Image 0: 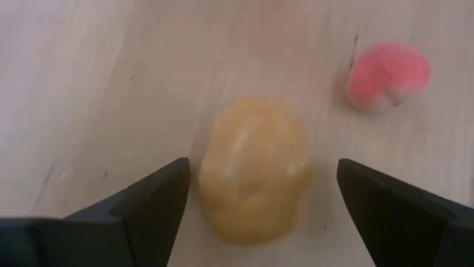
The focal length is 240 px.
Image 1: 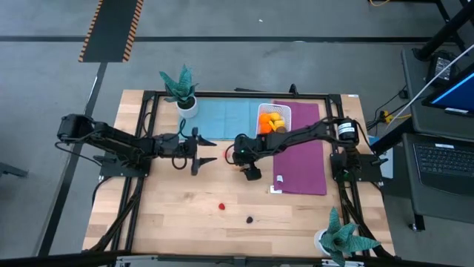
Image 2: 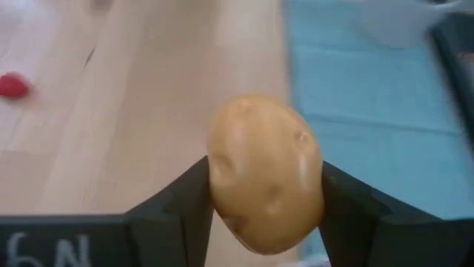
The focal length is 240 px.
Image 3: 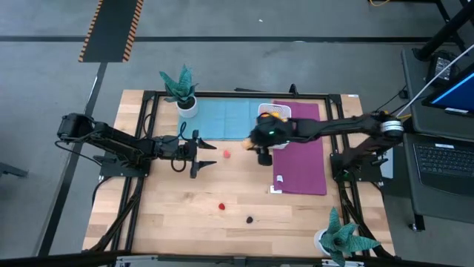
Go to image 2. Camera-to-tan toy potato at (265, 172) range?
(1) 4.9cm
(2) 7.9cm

2

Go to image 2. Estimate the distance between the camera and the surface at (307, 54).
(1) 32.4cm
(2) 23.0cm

1

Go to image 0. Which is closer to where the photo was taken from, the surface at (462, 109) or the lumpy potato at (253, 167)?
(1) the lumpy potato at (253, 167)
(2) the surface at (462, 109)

1

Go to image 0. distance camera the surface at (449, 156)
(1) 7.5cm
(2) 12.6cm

2

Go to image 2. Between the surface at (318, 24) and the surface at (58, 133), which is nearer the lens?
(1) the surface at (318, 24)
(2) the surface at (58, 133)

2

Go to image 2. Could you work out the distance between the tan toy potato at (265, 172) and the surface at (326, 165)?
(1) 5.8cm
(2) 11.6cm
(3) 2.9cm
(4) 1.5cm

3

